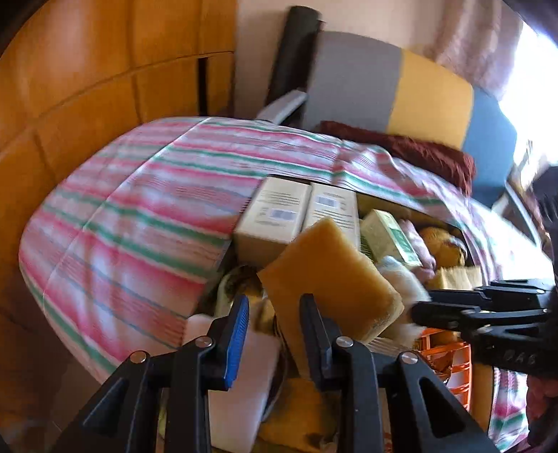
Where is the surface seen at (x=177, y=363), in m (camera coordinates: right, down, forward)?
(-0.034, 0.045, 0.057)

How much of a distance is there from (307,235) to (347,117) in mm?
914

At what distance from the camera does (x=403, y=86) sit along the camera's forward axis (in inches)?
26.80

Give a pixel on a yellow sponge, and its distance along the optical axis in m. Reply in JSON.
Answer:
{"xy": [325, 271], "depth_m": 0.118}

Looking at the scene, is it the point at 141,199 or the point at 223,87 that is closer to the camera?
the point at 141,199

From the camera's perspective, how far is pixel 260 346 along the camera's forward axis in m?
0.12

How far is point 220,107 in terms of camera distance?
106.9cm

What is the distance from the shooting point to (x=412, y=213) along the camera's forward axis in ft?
0.80

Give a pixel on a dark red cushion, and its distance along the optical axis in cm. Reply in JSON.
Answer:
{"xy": [422, 149], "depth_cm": 57.5}

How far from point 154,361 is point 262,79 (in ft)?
4.52

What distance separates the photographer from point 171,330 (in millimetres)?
164

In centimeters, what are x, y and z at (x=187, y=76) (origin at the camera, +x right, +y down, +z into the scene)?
(-39.1, -66.8, 74.1)

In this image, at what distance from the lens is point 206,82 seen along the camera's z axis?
2.811 ft

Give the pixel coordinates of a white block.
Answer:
[240,378]

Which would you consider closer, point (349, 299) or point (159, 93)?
point (349, 299)

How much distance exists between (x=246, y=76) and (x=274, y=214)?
4.203ft

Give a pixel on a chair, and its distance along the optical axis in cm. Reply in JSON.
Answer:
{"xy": [355, 85], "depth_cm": 76.0}

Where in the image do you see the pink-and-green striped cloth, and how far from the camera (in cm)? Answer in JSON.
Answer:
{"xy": [135, 214], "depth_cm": 25.7}

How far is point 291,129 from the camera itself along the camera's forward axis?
1.525 feet

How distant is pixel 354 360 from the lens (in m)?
0.06

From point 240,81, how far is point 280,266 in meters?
1.37

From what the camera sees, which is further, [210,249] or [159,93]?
[159,93]
